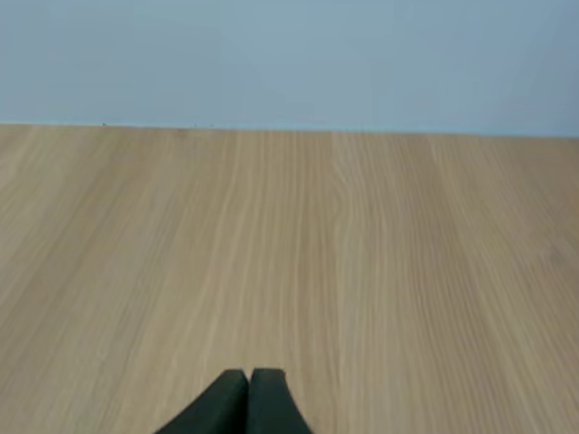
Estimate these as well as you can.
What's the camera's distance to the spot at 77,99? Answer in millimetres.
467 millimetres

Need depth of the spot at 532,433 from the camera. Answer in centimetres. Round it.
23 centimetres

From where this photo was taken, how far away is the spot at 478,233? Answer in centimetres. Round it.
36 centimetres

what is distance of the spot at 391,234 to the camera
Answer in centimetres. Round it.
35 centimetres

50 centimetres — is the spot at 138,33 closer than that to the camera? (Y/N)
Y

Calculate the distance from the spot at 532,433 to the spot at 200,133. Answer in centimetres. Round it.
35 centimetres

